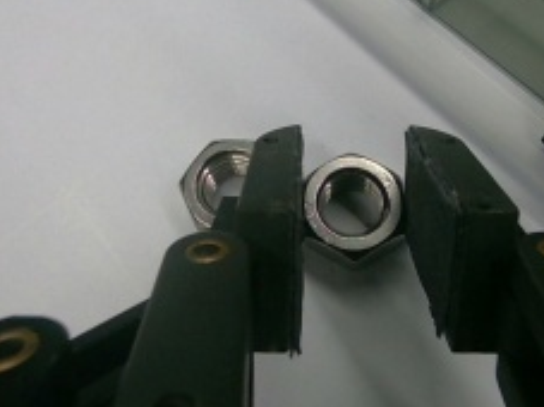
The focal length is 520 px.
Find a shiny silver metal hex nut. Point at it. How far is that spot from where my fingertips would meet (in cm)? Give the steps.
Where the fingertips would meet: pixel (351, 168), depth ~ 11.2 cm
Shiny silver metal hex nut: pixel (216, 168), depth ~ 9.6 cm
Forward = object depth - fingertip depth = 9.6 - 11.2 = -1.6 cm
Right of the fingertips ~ -2.6 cm
Down from the fingertips ~ -0.1 cm
Total distance = sqrt(forward**2 + right**2 + down**2) = sqrt((-1.6)**2 + (-2.6)**2 + (-0.1)**2) = 3.1 cm
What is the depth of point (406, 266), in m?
0.111
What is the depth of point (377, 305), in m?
0.109
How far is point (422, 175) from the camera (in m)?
0.085
